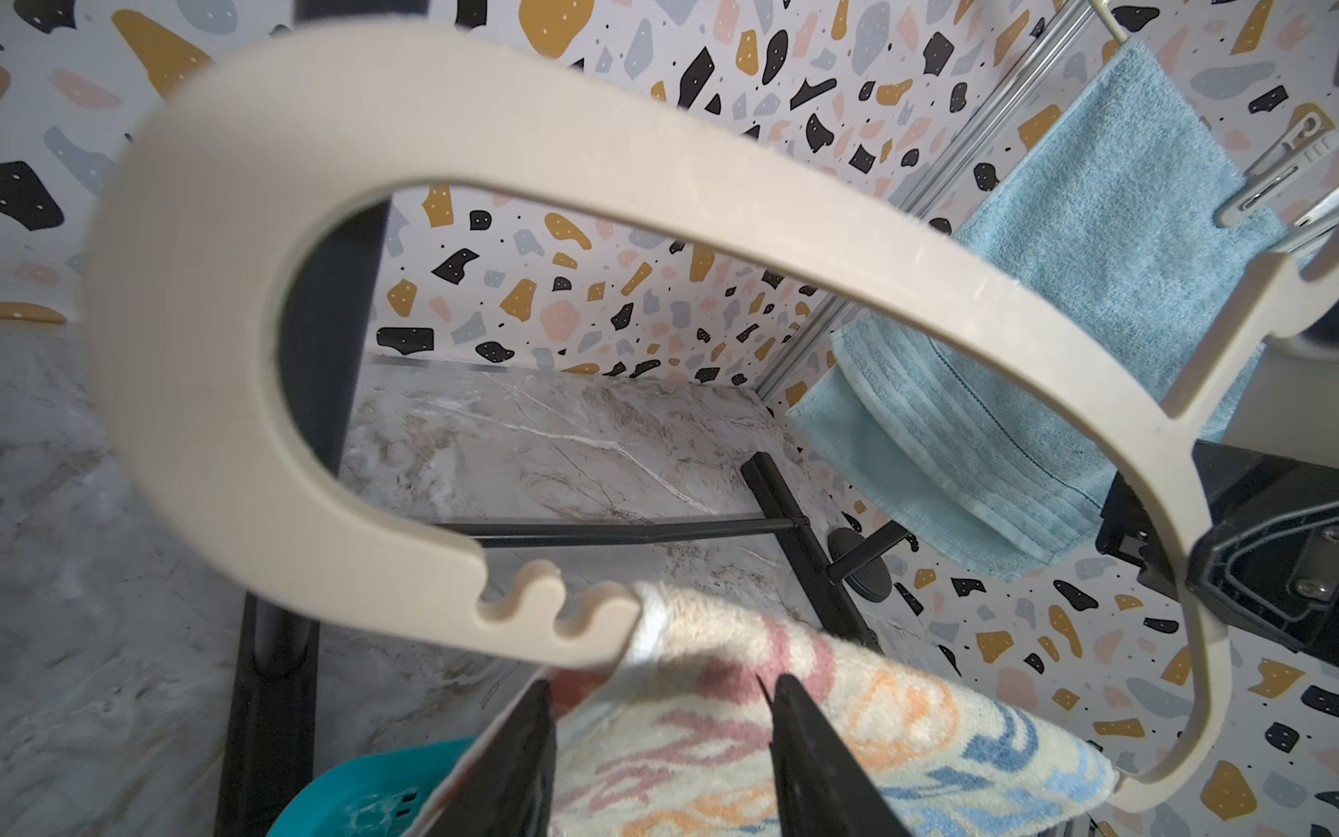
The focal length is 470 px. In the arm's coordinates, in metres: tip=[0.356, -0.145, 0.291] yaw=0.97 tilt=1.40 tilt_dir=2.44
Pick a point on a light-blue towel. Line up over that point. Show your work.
Light-blue towel: at (1095, 224)
Where the gripper would land: (654, 707)
Offset right in the image ≈ 0.271 m
Offset up in the image ≈ 0.311 m
Image right, in the arm's axes = (cos(yaw), sin(yaw)) = (cos(0.97), sin(0.97)) = (0.565, 0.825)
Image up, in the arm's axes = (-sin(yaw), cos(yaw)) = (-0.825, 0.565)
Move = offset right · image right + offset up · image up = 0.271 · (0.565, 0.825) + 0.311 · (-0.825, 0.565) = (-0.103, 0.399) m
Goal = tip + move = (0.356, -0.145) + (-0.103, 0.399) = (0.253, 0.254) m
Length of the move = √((-0.103)² + 0.399²) = 0.412 m
Lined up to begin with (within 0.02 m)? 0.412 ≥ 0.02, so no
